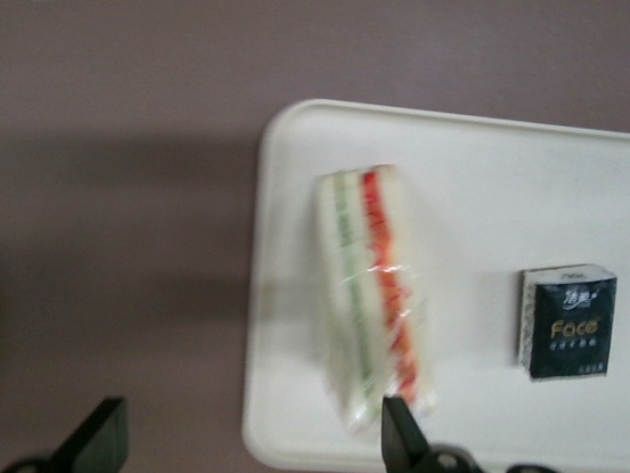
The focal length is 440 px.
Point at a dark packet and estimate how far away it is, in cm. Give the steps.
Location: (566, 320)
Edge pixels: (566, 378), (569, 265)
Apparent size = sqrt((569 - 566)^2 + (378 - 265)^2) = 113 px
Actual size ≈ 8.0 cm
Distance = focal length * actual size / apparent size = 440 * 8.0 / 113 = 31.2 cm
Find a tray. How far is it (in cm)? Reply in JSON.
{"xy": [483, 174], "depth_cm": 29.1}
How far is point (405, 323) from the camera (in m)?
0.25
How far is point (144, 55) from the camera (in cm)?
26.7
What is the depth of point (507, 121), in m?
0.28
